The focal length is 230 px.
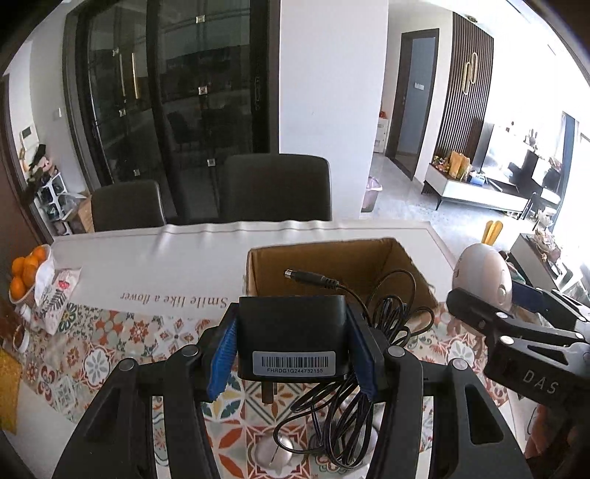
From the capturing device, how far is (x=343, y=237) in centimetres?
57.7

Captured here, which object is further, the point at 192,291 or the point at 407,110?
the point at 407,110

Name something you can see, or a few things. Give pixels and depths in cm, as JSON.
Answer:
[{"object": "black power adapter", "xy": [294, 332], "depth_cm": 9.4}, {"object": "light", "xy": [483, 276], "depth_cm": 10.9}, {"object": "open cardboard box", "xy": [368, 258], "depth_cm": 38.2}]

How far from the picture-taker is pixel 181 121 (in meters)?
1.153

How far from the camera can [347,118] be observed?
3.755 ft

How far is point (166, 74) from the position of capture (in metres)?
0.911

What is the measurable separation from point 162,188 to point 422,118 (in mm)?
3531

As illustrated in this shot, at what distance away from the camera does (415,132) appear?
2829mm

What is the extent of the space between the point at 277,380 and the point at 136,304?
1.524 feet

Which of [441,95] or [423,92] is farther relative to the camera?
[423,92]

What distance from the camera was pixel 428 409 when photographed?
26.1 centimetres

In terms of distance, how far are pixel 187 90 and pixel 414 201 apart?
2.338m

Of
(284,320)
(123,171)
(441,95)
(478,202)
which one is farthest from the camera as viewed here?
(478,202)

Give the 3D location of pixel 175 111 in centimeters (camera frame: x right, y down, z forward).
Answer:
(-74.4, -88.3, 110.2)

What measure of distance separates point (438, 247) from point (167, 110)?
1.601 meters

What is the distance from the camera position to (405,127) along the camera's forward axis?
282.0cm

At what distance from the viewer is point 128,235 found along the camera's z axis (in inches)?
22.32

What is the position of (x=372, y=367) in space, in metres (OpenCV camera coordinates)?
(0.028, 0.041, 0.068)
